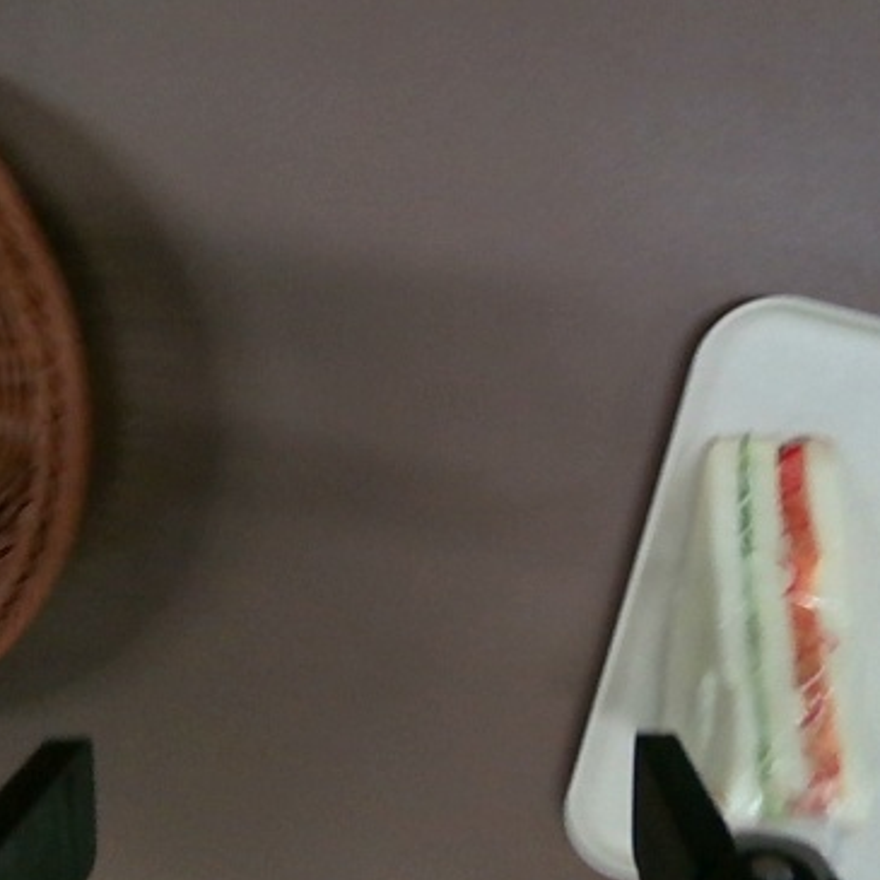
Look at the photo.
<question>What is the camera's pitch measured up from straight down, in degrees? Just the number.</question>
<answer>16</answer>
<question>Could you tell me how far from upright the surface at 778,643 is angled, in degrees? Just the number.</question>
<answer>38</answer>
